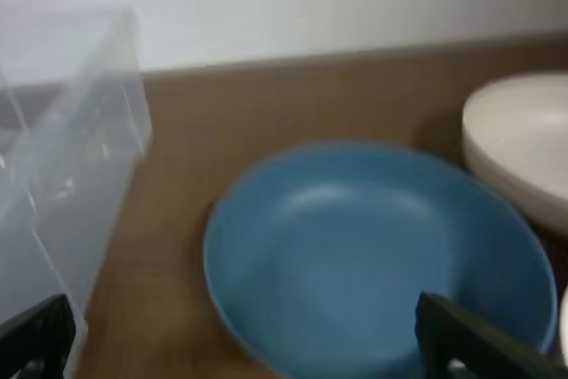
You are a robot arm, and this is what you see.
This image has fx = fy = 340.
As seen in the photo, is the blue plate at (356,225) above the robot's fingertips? Yes.
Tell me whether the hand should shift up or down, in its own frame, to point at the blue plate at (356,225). It's down in the gripper's frame.
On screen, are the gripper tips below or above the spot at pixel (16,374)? The gripper tips appear above the spot at pixel (16,374) in the frame.
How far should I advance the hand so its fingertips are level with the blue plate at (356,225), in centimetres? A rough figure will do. 18 cm forward.
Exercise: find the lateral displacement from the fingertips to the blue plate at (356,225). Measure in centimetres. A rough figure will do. Close to 10 cm to the right.
